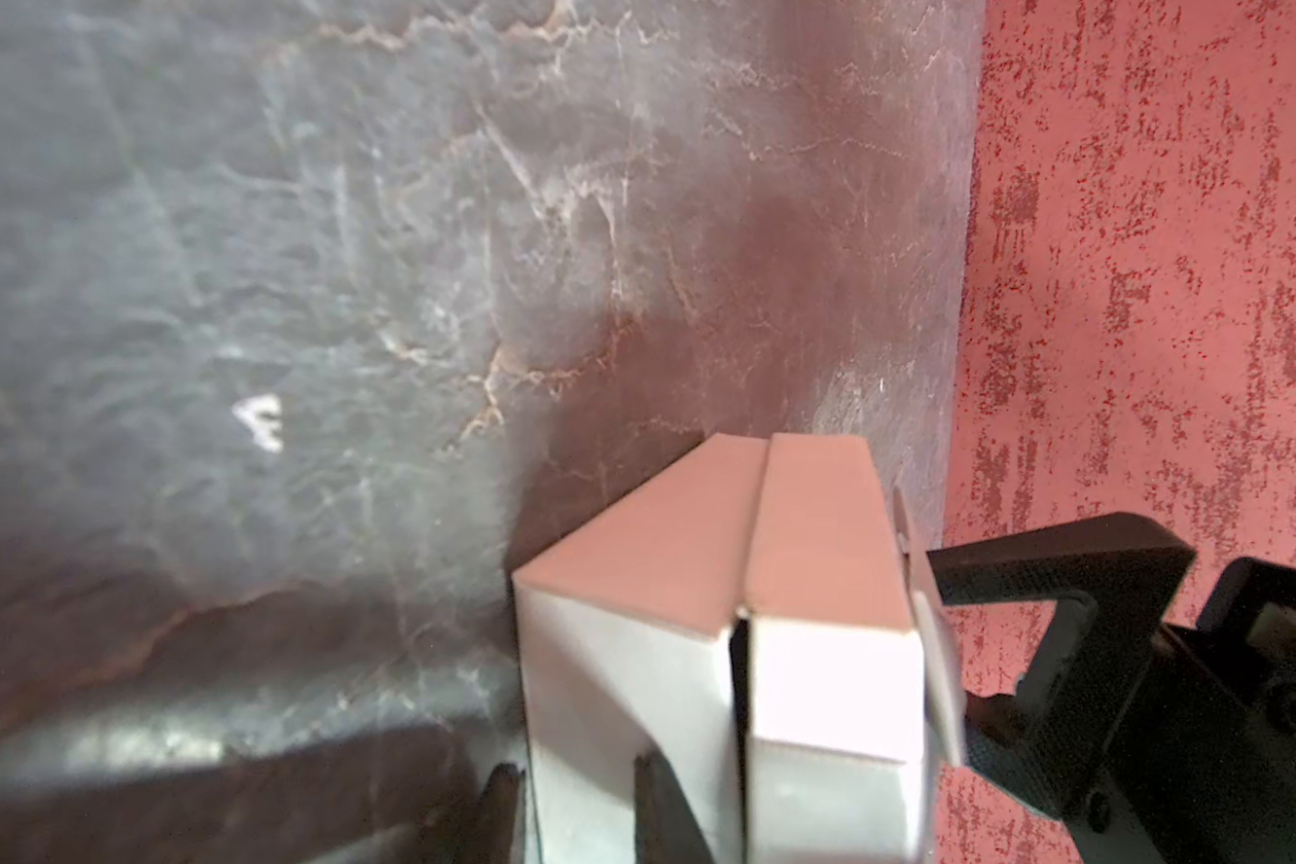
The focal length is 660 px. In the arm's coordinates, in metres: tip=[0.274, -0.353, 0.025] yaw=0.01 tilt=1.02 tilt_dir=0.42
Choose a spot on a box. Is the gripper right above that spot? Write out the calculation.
Box: at (625, 579)
Where the gripper would land: (582, 793)
Offset right in the image: about 0.005 m
Offset up in the image: about 0.029 m
Image right, in the arm's axes = (cos(yaw), sin(yaw)) = (cos(0.01), sin(0.01)) = (1.000, 0.010)
Image up, in the arm's axes = (-sin(yaw), cos(yaw)) = (-0.010, 1.000)
Move = offset right * image right + offset up * image up = 0.005 * (1.000, 0.010) + 0.029 * (-0.010, 1.000) = (0.005, 0.029) m
Target = tip + move = (0.274, -0.353) + (0.005, 0.029) = (0.279, -0.324) m
Distance to move = sqrt(0.005^2 + 0.029^2) = 0.029 m
Lined up (within 0.02 m)? 0.029 >= 0.02, so no
